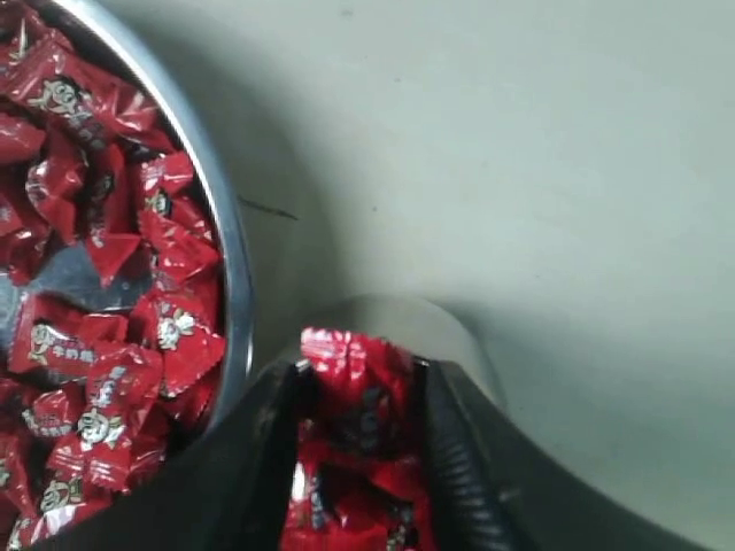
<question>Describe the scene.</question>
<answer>A dark gripper reaches in from the bottom of the view, with shiny red wrapped candies between its fingers and below them. On the left, a round metal container holds many more red candies with cartoon faces and white lettering. Both are on a plain pale surface.</answer>
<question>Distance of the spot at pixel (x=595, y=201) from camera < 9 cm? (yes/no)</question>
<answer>no</answer>
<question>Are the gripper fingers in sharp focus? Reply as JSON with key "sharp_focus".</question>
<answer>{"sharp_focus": false}</answer>
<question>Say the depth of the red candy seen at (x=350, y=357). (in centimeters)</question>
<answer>11.3 cm</answer>
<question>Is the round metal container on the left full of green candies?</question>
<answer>No, the wrapped candies in it are red.</answer>
